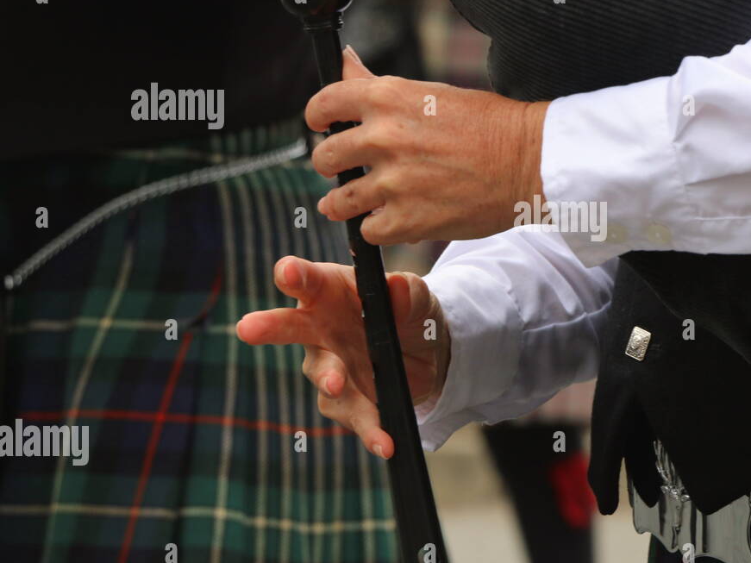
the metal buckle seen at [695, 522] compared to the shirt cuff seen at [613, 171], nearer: shirt cuff
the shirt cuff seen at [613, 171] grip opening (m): 0.086
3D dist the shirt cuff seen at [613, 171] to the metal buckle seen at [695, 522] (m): 0.313
